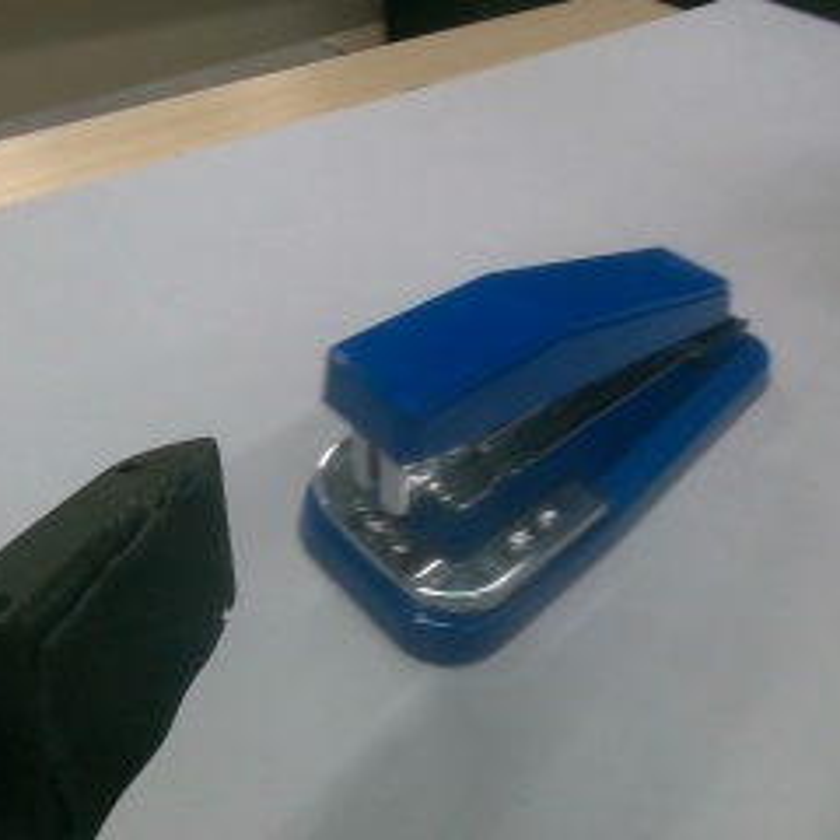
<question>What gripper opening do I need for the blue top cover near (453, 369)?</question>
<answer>2.7cm</answer>
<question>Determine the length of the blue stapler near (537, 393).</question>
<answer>11.4cm</answer>
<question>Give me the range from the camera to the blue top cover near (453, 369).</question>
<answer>13.3cm</answer>
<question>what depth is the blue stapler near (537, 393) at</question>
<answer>14.8cm</answer>
